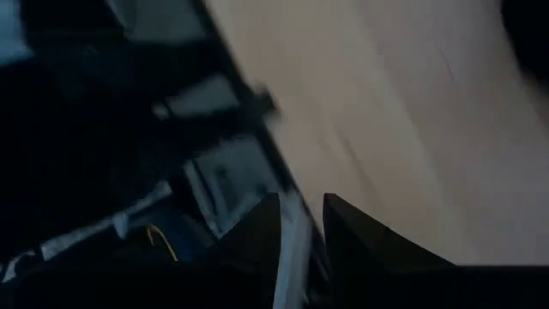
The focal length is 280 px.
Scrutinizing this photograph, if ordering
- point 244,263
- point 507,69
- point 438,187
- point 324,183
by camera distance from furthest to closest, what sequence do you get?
point 324,183
point 438,187
point 507,69
point 244,263

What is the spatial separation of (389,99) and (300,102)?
6.3 centimetres

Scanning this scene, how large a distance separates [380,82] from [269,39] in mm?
85

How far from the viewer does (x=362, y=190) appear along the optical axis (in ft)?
0.616

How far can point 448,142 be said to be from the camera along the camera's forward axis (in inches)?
5.56

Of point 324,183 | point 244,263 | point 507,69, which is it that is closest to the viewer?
point 244,263

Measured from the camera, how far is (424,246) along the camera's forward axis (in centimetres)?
17.1

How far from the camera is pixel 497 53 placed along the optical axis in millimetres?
117

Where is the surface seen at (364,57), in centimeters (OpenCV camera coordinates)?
(5.0, -5.5, 15.4)

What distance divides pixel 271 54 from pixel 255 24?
0.081 feet

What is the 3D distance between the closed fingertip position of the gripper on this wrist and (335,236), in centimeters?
2.4

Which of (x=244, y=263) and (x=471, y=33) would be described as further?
(x=471, y=33)

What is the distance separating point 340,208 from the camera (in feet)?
0.292

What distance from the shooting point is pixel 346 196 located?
19.8cm

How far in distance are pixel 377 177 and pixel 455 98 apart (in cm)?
6.4

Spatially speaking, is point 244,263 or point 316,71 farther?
point 316,71

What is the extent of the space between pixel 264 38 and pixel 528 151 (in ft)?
0.535

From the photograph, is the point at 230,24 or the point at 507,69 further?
the point at 230,24

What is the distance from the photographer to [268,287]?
0.075 m

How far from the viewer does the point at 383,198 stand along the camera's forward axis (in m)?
0.179

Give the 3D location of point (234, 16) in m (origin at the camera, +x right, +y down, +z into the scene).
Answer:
(-0.031, -0.105, 0.209)

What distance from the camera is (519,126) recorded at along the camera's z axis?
0.120 metres

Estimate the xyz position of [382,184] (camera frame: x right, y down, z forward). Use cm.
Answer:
(6.8, 1.8, 17.6)

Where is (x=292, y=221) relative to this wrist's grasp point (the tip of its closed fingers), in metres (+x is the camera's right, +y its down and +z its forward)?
(0.003, 0.032, 0.107)

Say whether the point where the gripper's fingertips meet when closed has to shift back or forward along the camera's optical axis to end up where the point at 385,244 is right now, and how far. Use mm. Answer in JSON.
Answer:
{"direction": "back", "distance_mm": 44}

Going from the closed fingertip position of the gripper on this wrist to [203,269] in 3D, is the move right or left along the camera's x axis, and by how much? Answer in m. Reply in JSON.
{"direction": "left", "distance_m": 0.020}

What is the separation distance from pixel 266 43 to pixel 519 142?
156 millimetres
